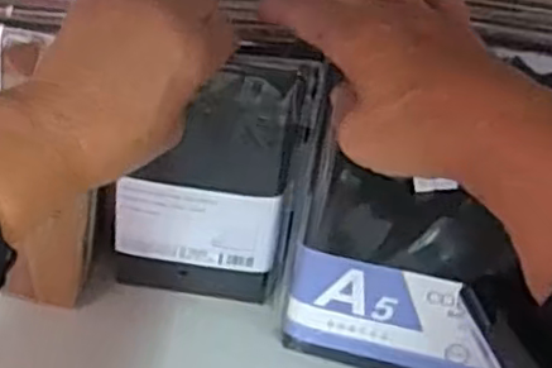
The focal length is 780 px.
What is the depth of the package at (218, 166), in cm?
47.6
